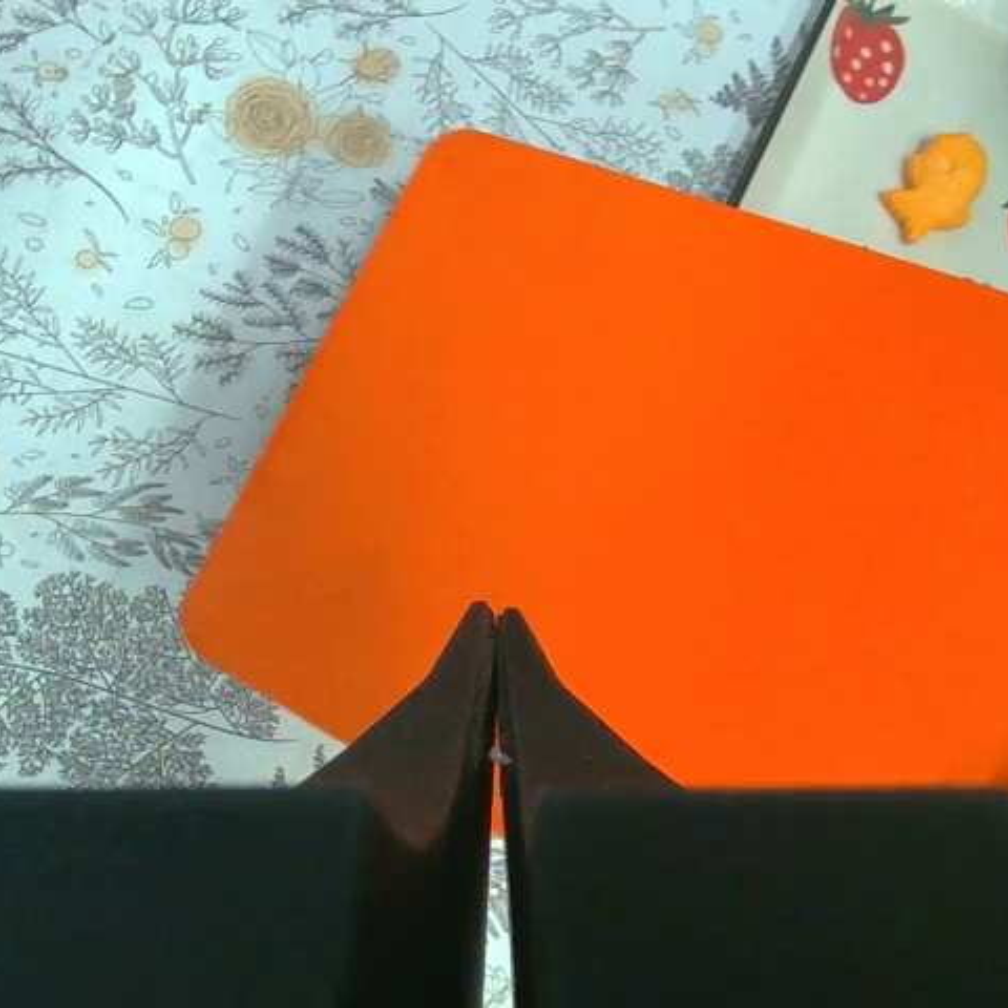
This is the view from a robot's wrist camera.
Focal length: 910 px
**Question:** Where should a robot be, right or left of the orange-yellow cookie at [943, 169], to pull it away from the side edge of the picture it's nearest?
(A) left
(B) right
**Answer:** A

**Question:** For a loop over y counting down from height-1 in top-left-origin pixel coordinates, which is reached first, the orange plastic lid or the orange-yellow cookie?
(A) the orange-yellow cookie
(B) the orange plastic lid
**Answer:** B

